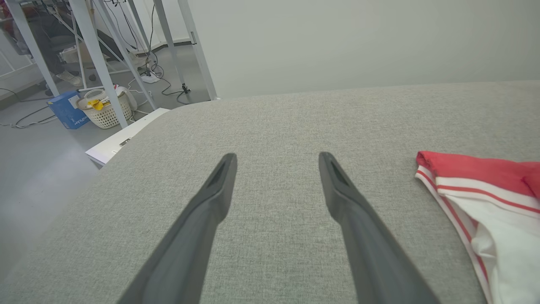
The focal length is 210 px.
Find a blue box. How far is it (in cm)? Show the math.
Pixel: (72, 116)
Edges: (61, 94), (76, 128)
Size in the image = sqrt((76 - 61)^2 + (128 - 94)^2) = 37 px
Physical size ≈ 20.6 cm
Depth = focal length * physical size / size in the image = 210 * 20.6 / 37 = 116.9 cm
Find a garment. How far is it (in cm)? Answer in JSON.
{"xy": [482, 189], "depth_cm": 15.4}
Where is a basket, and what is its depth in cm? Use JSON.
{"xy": [103, 118], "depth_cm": 110.3}
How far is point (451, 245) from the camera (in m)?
0.142
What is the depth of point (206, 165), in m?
0.253
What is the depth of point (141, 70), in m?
1.910
